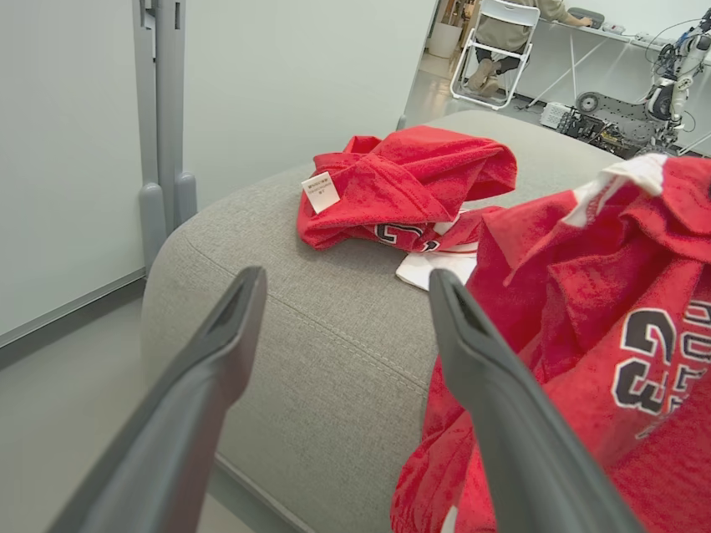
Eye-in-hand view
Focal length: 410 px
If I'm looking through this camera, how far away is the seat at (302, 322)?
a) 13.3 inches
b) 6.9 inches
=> a
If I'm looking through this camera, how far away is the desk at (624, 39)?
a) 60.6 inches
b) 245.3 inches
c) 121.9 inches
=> c
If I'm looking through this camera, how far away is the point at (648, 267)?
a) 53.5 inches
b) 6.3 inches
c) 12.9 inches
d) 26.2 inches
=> b
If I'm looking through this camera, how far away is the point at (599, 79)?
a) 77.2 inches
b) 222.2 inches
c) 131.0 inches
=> c
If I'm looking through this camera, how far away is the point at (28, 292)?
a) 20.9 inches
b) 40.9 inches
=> a
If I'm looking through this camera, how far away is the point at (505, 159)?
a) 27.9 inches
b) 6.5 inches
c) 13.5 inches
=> c
